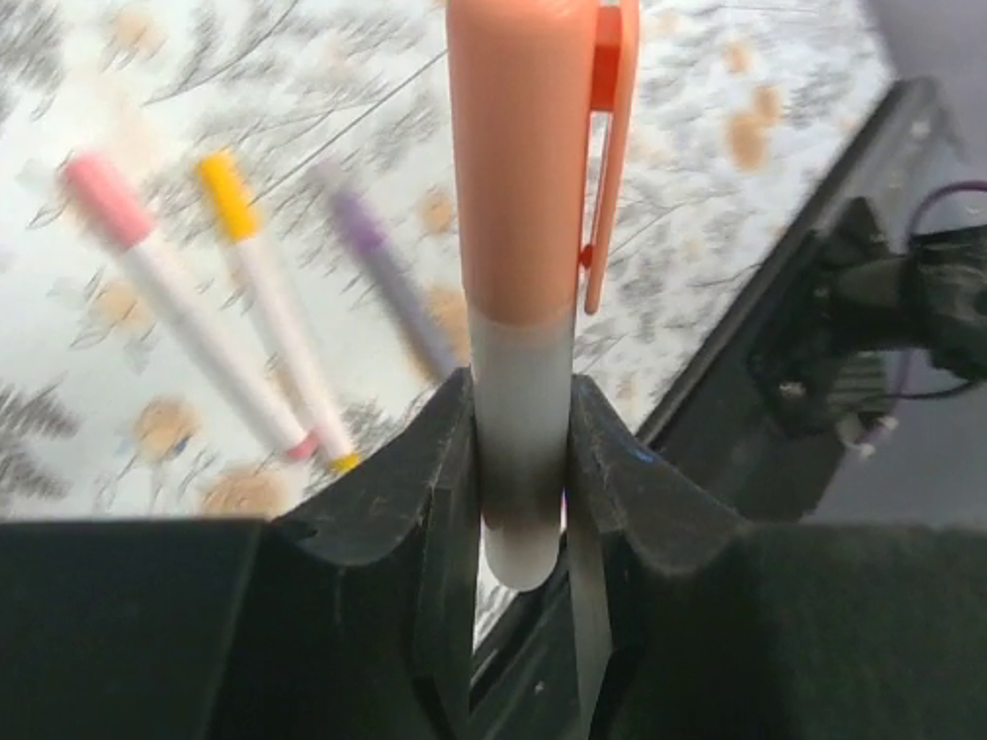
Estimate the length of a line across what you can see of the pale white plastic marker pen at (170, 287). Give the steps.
Real size ~ 12.4 cm
Edges: (75, 159), (298, 457)
Apparent size = sqrt((298 - 75)**2 + (457 - 159)**2) = 372 px
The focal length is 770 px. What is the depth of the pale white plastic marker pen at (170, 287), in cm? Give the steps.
Distance = focal length * real size / apparent size = 770 * 12.4 / 372 = 25.7 cm
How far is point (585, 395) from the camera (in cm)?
12.5
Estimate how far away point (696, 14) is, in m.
0.47
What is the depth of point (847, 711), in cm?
2.9
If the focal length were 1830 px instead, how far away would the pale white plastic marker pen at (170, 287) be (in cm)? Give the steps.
Distance = focal length * real size / apparent size = 1830 * 12.4 / 372 = 61.0 cm
